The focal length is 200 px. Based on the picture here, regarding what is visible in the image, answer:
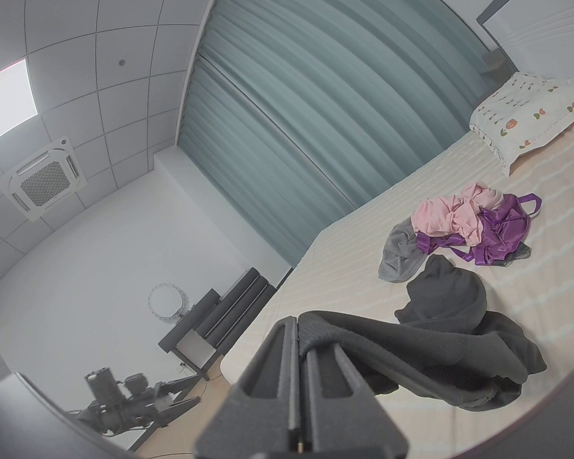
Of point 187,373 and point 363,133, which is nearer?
point 363,133

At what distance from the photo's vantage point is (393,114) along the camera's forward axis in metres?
1.279

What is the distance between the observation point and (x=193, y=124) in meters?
2.564

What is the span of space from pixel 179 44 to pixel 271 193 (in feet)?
6.805

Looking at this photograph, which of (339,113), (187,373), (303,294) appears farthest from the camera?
(187,373)

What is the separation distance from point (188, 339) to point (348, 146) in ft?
10.145

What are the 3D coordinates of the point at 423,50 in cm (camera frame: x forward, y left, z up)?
(89.0, -92.0, 118.9)

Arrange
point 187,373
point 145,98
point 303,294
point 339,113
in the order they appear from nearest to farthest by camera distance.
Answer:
point 303,294 → point 339,113 → point 145,98 → point 187,373

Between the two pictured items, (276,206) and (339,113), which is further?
(276,206)

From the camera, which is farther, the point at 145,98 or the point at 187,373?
the point at 187,373

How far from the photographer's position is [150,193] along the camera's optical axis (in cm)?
295.3

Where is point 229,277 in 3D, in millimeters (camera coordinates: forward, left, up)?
(3096, 899, -755)

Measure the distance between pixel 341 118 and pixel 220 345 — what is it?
9.530 ft

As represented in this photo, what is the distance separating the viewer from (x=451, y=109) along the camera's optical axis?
1.023 m

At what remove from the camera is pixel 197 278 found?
9.448 feet

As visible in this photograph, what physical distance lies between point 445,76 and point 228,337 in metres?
3.427

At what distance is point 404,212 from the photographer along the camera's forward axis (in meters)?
0.888

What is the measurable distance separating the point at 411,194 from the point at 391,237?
545 mm

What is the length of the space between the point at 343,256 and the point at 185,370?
2760mm

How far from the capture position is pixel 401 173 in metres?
1.520

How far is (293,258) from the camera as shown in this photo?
3119 millimetres

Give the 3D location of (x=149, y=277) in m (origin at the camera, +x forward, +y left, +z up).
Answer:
(2.556, 1.953, -0.712)

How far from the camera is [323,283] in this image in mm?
1020
